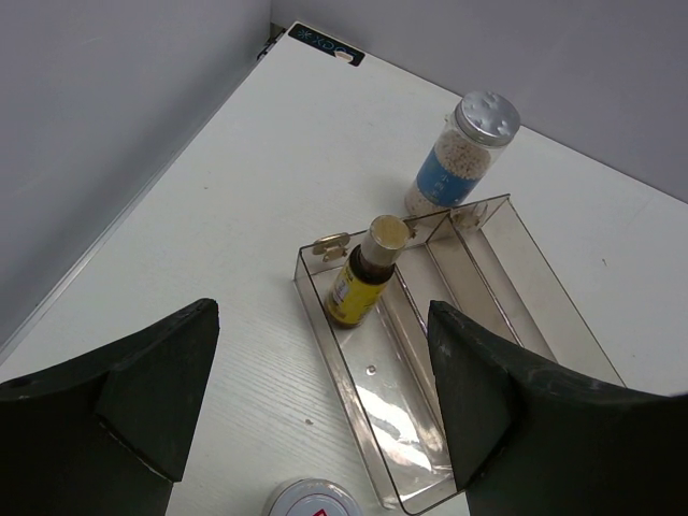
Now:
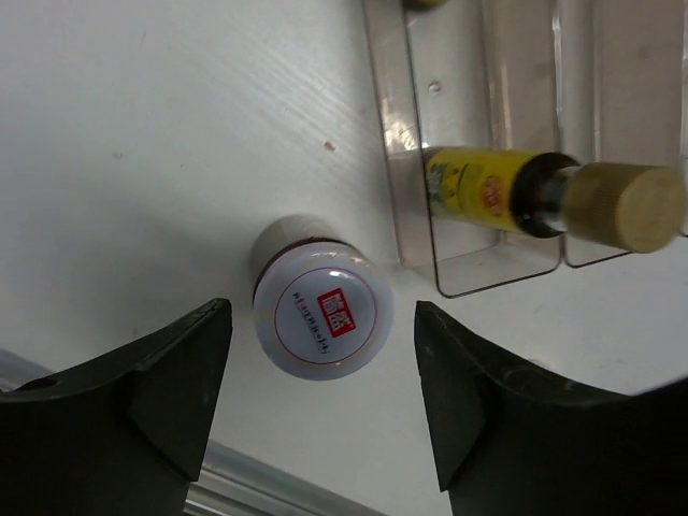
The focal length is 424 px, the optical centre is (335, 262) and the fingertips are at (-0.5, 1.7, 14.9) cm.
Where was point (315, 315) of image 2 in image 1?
out of view
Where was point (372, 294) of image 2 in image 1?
[347, 512]
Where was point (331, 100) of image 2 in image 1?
[305, 391]
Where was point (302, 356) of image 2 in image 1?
out of view
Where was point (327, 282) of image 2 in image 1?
[313, 505]
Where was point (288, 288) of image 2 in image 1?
[288, 514]
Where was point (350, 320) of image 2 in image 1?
out of view
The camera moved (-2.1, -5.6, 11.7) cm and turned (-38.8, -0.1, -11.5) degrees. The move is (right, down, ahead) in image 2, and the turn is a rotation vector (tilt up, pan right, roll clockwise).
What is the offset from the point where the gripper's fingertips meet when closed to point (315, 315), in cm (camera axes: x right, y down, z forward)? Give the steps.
In image 1: out of view, so can't triangulate
Estimated depth ≈ 17.7 cm
Right of the camera = (x − centre x) × depth / focal length = (315 − 335) × 17.7 / 424 = -0.8 cm
Down from the camera = (y − centre y) × depth / focal length = (315 − 262) × 17.7 / 424 = 2.2 cm
Offset = (right, down, depth) − fingertips = (-0.8, 2.2, 17.7) − (-0.5, 1.7, 14.9) = (-0.3, 0.5, 2.8) cm
If I closed now, would that point be between the fingertips? no
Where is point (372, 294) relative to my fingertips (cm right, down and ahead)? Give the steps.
In image 1: (347, 512)
Lens distortion: small
Without the rotation = (347, 512) rotated by (38.8, 0.1, 11.5) degrees = (330, 200)
Parallax in y = 200 − 294 = -94 px
Pixels from centre = 200 − 262 = -62 px
Depth = (focal length × move down − pixels from centre × move ahead) / parallax = (424 × (-5.6) − (-62) × 11.7) / (-94) = (-2374.4 − (-725.4)) / (-94) = -1649 / (-94) = 17.5 cm
Right of the camera = (x − centre x) × depth / focal length = (372 − 335) × 17.5 / 424 = 1.5 cm
Down from the camera = (y − centre y) × depth / focal length = (294 − 262) × 17.5 / 424 = 1.3 cm
Offset = (right, down, depth) − fingertips = (1.5, 1.3, 17.5) − (-0.5, 1.7, 14.9) = (2.0, -0.4, 2.6) cm
If I closed now, would that point be between the fingertips? no
